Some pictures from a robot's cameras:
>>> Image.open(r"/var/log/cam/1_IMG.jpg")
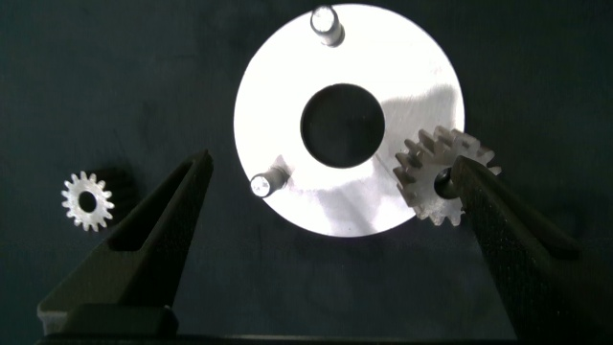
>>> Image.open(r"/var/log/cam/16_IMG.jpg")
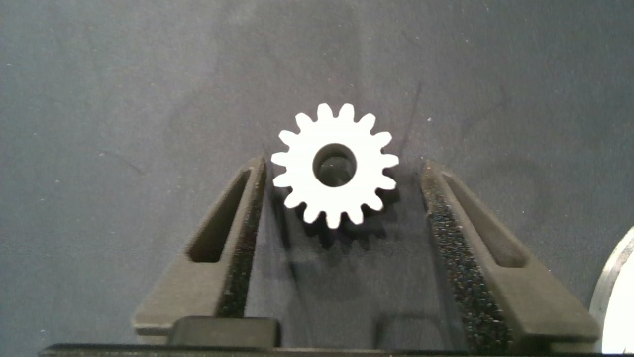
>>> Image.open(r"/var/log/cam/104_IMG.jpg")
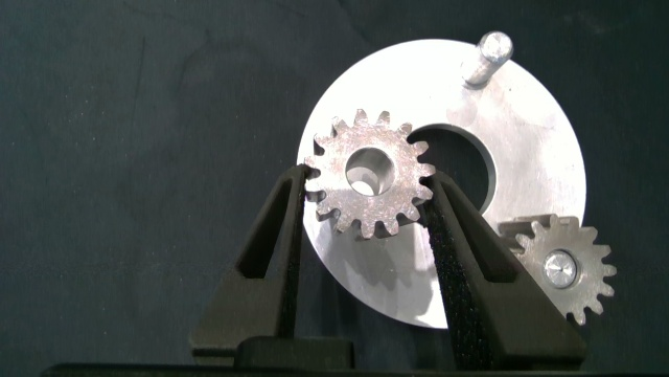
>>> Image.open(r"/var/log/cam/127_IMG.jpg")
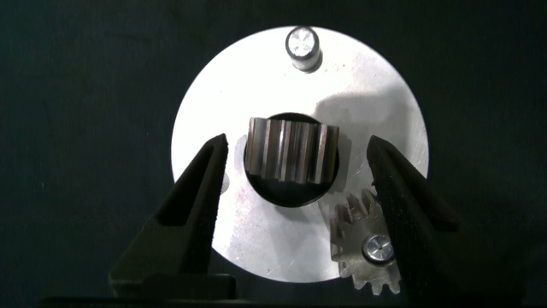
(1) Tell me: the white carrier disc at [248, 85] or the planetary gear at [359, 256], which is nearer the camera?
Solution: the planetary gear
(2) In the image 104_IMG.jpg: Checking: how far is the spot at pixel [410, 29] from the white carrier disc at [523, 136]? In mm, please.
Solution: 78 millimeters
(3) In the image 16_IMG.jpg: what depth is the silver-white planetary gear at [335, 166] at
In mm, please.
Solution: 131 millimeters
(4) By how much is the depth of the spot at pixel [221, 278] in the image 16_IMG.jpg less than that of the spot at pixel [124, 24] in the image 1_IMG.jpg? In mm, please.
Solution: 136 millimeters
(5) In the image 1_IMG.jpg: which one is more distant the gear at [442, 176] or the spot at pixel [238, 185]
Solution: the spot at pixel [238, 185]
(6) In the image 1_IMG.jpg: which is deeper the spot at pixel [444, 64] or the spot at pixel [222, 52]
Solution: the spot at pixel [222, 52]
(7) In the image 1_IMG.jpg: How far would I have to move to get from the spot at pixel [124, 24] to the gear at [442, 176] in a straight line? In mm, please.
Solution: 222 millimeters
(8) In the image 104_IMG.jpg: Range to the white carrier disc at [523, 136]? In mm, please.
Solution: 161 millimeters
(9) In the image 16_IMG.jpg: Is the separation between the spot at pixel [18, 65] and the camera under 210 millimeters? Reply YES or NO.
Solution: YES
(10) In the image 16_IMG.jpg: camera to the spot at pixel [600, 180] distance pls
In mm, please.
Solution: 125 millimeters
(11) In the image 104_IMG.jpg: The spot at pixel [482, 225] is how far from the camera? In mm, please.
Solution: 92 millimeters
